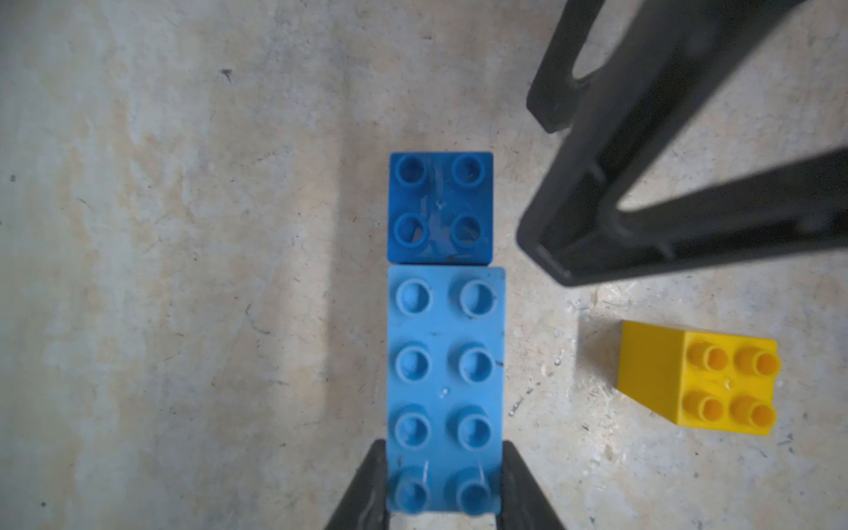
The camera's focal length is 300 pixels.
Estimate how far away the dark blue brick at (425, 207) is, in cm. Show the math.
Real size ≈ 2.7 cm
Edges: (388, 207), (492, 209)
Apparent size = √((492 − 388)² + (209 − 207)²) = 104 px
Distance = focal length × real size / apparent size = 300 × 2.7 / 104 = 7.8 cm
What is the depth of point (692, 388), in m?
0.10
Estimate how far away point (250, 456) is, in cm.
14.3
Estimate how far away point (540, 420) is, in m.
0.14
